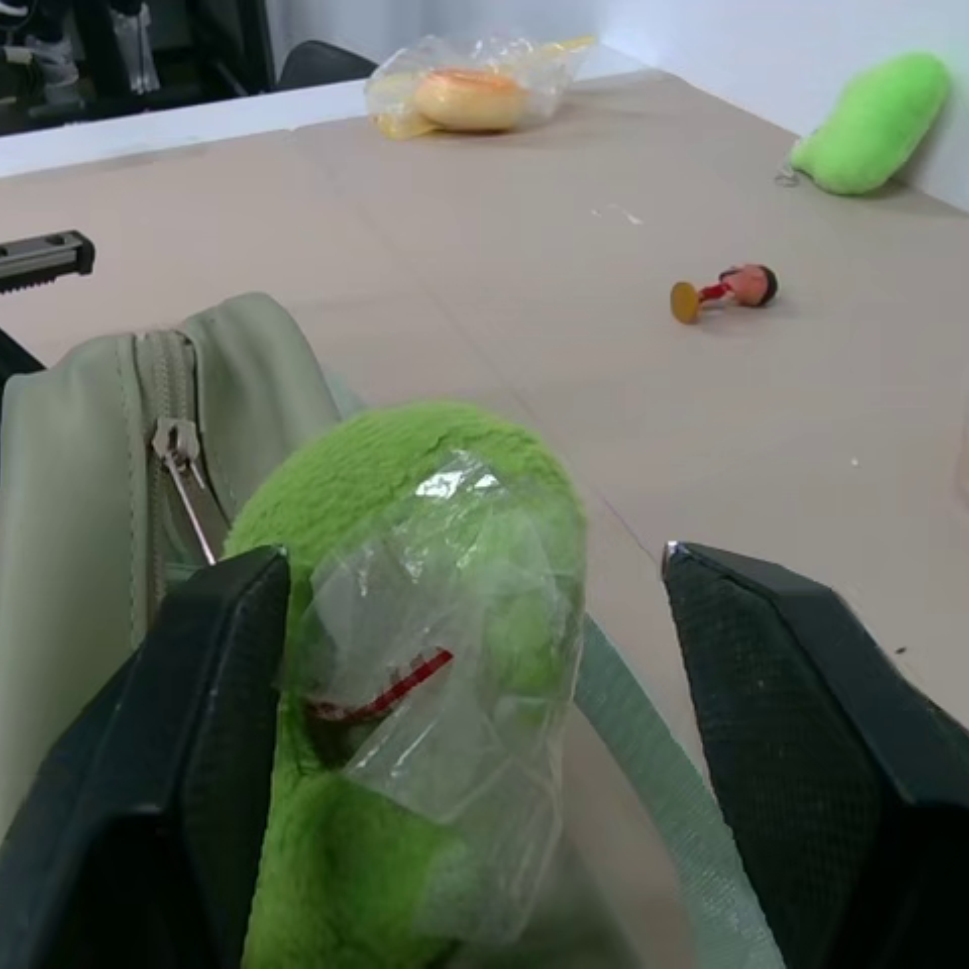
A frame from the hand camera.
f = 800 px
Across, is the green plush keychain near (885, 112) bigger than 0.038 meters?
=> yes
